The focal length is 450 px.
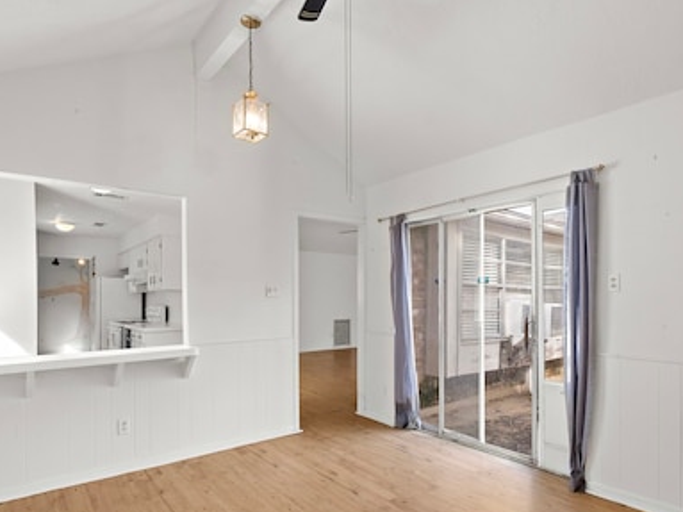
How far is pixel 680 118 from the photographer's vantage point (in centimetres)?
267

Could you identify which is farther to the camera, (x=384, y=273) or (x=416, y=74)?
(x=384, y=273)

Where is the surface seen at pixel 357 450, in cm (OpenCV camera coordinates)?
(15, 171, 378)

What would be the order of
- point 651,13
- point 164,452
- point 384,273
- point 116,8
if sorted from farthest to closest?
point 384,273, point 164,452, point 116,8, point 651,13

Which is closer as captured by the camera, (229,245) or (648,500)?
(648,500)

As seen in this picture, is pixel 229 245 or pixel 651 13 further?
pixel 229 245

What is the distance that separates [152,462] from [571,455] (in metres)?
3.16

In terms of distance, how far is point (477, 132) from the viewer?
3663 millimetres

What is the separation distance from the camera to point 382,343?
4745mm

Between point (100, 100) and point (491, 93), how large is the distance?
9.41 ft

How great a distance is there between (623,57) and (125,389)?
4061 mm

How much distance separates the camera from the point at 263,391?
13.6ft

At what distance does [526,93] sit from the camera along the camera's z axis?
3.13 m

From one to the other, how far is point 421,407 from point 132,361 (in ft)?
8.89

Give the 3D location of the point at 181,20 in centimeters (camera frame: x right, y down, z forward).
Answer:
(-115, -168, 346)

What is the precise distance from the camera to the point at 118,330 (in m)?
5.93

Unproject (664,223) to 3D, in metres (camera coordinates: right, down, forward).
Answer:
(1.99, -0.19, 2.70)

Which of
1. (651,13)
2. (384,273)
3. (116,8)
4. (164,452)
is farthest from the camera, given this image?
(384,273)

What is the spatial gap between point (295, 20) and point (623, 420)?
3.53 metres

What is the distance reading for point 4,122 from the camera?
3.13 m

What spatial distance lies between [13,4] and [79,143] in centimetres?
110

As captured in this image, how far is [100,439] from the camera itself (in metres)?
3.34

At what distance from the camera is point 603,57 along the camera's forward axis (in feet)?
8.81
